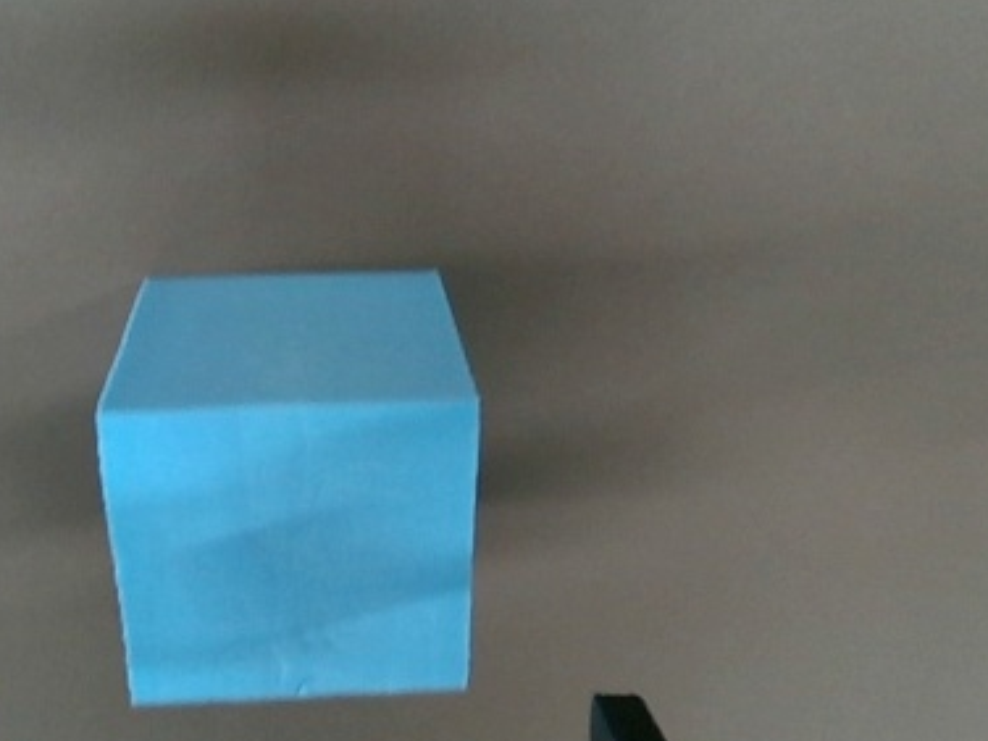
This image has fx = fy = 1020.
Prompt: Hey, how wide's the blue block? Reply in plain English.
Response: About 6.1 centimeters, judging by the image.

